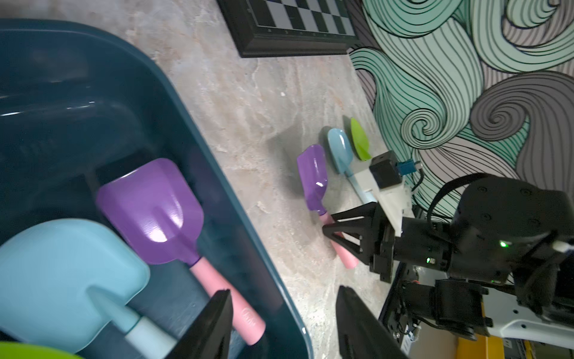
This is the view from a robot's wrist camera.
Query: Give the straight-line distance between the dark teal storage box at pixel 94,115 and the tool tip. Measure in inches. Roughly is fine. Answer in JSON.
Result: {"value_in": 9}
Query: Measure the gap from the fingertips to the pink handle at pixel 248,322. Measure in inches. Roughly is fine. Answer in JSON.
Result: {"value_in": 6}
